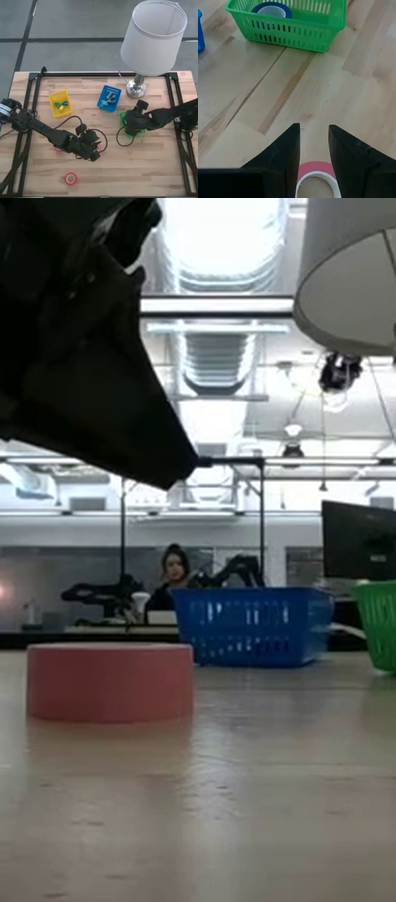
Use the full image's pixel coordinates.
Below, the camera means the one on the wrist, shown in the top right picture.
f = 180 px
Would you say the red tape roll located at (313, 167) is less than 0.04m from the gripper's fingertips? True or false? false
